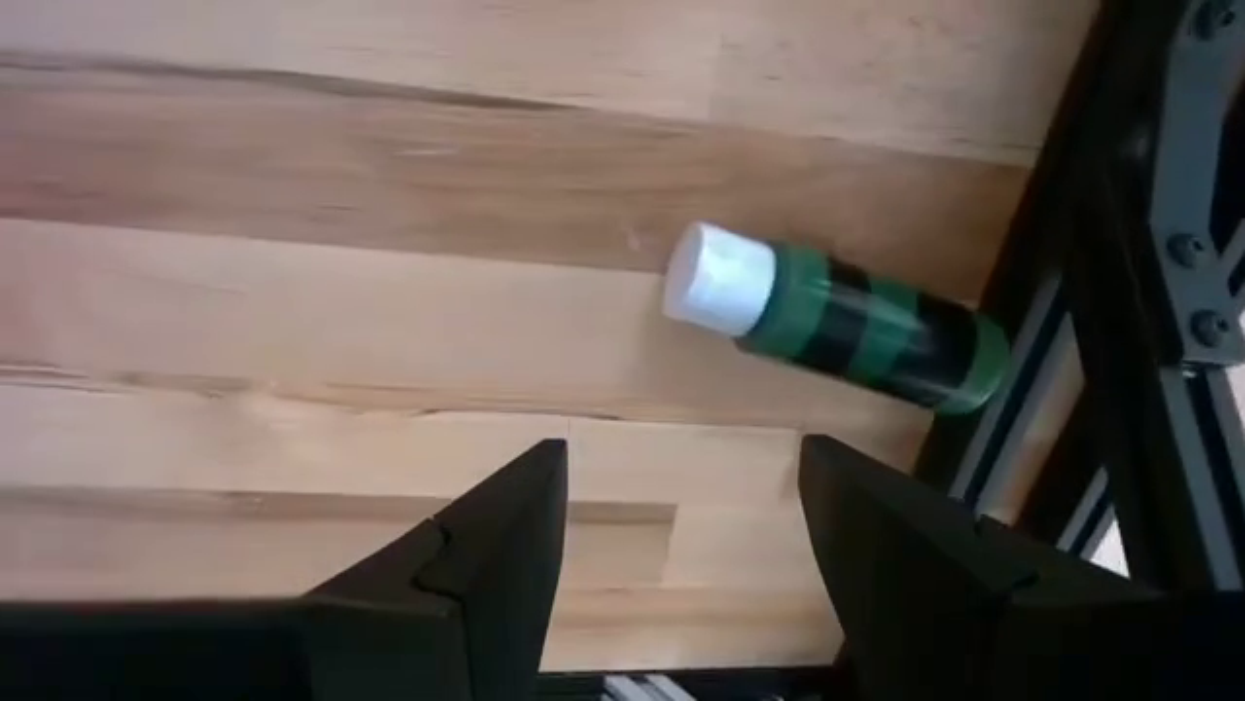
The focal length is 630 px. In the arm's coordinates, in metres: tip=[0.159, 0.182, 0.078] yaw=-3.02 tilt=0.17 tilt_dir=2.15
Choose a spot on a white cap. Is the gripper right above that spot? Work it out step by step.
White cap: at (720, 281)
Going straight down, the gripper lands at: (647, 255)
Gap right in the image ≈ 0.018 m
Gap up in the image ≈ 0.002 m
Image right, in the arm's axes = (cos(yaw), sin(yaw)) = (cos(-3.02), sin(-3.02)) = (-0.993, -0.121)
Image up, in the arm's axes = (-sin(yaw), cos(yaw)) = (0.121, -0.993)
Move = gap right * image right + gap up * image up = 0.018 * (-0.993, -0.121) + 0.002 * (0.121, -0.993) = (-0.018, -0.004) m
Goal = tip + move = (0.159, 0.182) + (-0.018, -0.004) = (0.141, 0.178) m
Distance to move = sqrt((-0.018)^2 + (-0.004)^2) = 0.018 m
Lined up (within 0.02 m)? 0.018 < 0.02, so yes
